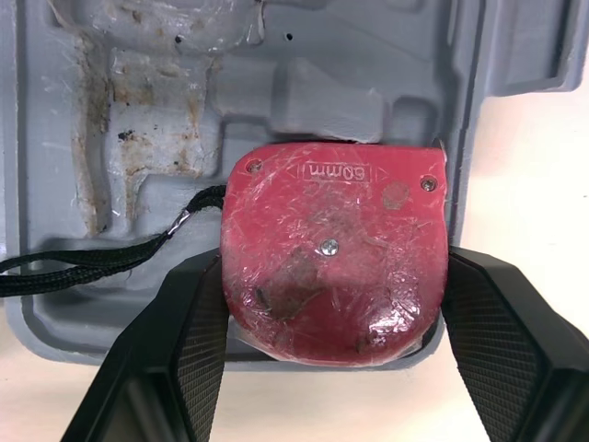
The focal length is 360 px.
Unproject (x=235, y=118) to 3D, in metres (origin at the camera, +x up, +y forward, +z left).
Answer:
(0.030, 0.104, 0.017)

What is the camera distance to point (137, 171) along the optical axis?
0.344ft

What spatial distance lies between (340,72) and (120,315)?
0.319 feet

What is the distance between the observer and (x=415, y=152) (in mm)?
94

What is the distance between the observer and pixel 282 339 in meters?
0.085

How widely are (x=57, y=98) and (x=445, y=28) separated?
0.363ft

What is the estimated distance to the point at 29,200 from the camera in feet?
0.307

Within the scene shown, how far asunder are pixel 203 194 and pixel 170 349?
2.14 inches

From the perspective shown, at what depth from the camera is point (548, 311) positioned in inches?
2.60

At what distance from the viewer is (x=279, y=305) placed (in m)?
0.086

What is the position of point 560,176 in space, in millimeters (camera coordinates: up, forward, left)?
(17, 131, -98)

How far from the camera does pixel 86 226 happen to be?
0.095 m

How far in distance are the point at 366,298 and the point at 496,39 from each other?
0.266 ft

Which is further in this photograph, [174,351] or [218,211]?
[218,211]

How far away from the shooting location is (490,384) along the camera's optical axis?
73 millimetres

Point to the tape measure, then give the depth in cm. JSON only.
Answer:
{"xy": [333, 250], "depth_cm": 8.7}

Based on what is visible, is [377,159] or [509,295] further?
[377,159]

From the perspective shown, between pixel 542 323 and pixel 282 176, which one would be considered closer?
pixel 542 323
